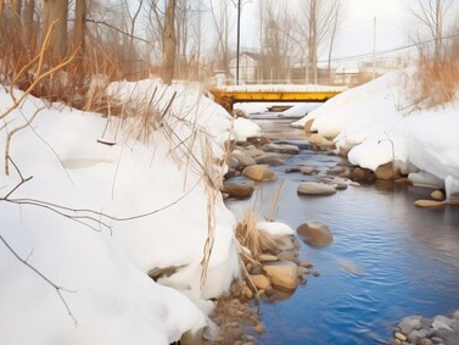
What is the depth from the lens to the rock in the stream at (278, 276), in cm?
340.8
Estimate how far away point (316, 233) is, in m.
4.55
